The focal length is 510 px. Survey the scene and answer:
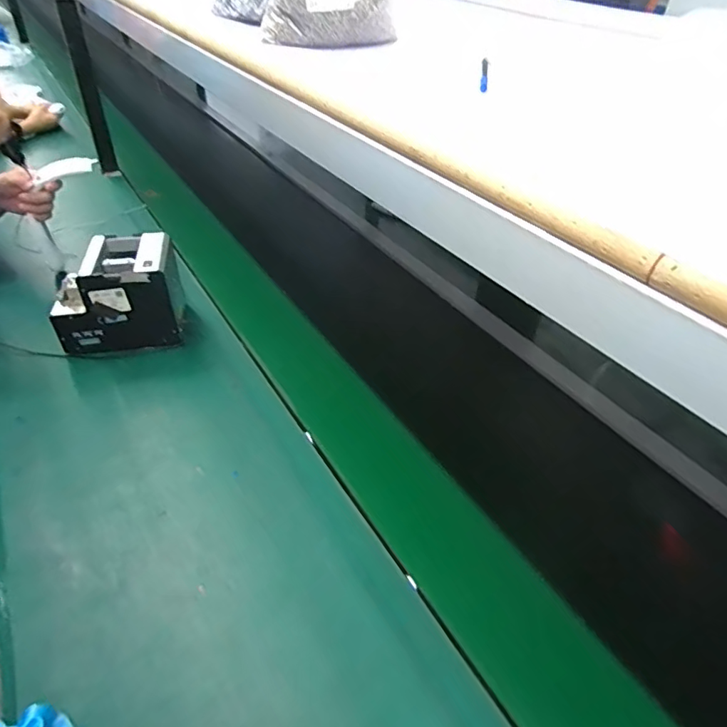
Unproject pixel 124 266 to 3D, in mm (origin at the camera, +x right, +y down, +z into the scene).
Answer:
(-380, -153, 808)

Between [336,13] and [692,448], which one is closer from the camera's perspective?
[336,13]

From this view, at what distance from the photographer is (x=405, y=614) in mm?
554

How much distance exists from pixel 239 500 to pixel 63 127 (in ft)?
5.599

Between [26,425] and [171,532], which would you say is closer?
[171,532]

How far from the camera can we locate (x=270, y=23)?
565 millimetres

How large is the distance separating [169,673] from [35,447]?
0.405 meters

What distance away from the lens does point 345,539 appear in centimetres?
61.5

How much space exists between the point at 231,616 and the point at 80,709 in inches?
5.83

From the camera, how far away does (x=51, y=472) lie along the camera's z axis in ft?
2.267

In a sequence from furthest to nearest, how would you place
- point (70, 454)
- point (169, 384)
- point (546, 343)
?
point (546, 343) > point (169, 384) > point (70, 454)

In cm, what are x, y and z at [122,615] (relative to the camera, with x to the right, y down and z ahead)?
(-25.3, 26.5, 53.6)

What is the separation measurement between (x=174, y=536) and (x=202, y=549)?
0.041 metres

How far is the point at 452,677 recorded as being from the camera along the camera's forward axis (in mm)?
507

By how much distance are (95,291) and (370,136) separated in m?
0.593

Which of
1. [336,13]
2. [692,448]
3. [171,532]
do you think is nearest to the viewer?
[336,13]

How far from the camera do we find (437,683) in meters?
0.503

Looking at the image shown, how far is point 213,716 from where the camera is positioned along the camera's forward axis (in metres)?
0.467

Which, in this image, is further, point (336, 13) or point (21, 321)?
point (21, 321)

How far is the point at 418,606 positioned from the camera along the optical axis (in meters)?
0.561

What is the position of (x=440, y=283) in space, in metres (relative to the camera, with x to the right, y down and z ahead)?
(0.265, -0.275, 1.742)

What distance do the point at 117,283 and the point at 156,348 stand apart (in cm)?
13.5

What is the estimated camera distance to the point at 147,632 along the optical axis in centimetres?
51.8
